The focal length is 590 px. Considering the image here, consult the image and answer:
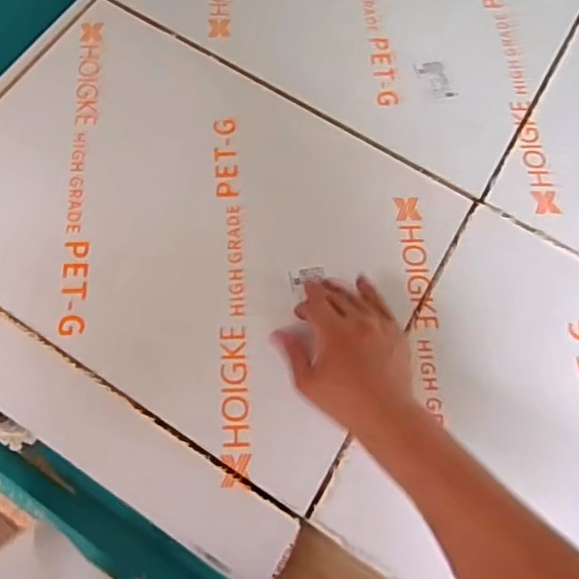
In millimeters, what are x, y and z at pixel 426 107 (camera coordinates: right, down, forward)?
(145, -198, 649)

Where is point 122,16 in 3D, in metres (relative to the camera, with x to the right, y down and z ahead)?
(-0.189, -0.309, 0.629)

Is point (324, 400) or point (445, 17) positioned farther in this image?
point (445, 17)

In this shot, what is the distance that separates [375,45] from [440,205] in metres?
0.204

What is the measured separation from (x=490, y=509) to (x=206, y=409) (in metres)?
0.229

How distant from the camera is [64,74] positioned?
0.591 meters

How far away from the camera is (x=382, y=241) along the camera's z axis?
0.591 meters

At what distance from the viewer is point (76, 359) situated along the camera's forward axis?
505mm

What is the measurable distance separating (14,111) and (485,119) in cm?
49.9

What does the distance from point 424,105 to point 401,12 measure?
0.129 metres

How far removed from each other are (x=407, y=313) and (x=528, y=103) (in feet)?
0.926

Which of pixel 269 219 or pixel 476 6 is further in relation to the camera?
pixel 476 6

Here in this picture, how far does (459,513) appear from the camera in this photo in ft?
1.367

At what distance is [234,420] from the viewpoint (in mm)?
513

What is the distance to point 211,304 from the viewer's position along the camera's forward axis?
1.782 feet

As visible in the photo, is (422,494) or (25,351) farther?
(25,351)

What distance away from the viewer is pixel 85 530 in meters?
0.608

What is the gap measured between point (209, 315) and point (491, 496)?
0.867ft

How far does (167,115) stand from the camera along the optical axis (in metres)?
0.602

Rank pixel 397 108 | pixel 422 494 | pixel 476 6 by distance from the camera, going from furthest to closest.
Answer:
pixel 476 6 → pixel 397 108 → pixel 422 494

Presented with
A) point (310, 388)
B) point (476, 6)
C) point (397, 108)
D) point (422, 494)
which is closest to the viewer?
point (422, 494)

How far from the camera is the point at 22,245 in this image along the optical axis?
530 mm

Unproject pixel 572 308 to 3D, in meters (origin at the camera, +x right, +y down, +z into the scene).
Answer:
(0.258, 0.015, 0.588)
